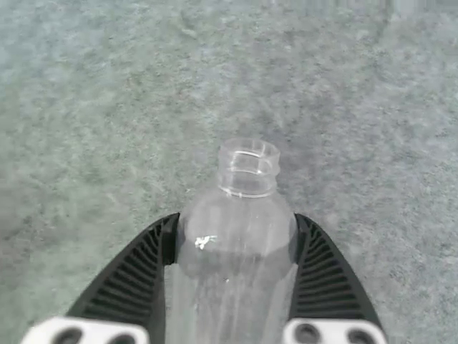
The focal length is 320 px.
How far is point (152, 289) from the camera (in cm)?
9.3
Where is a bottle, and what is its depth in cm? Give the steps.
Location: (234, 271)
Edges: (177, 238), (296, 249)
Span in the image = sqrt((296 - 177)^2 + (249 - 238)^2) = 120 px
Actual span: about 4.8 cm
Depth = focal length * actual span / span in the image = 320 * 4.8 / 120 = 12.8 cm
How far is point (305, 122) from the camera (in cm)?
23.2
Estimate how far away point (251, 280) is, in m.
0.127
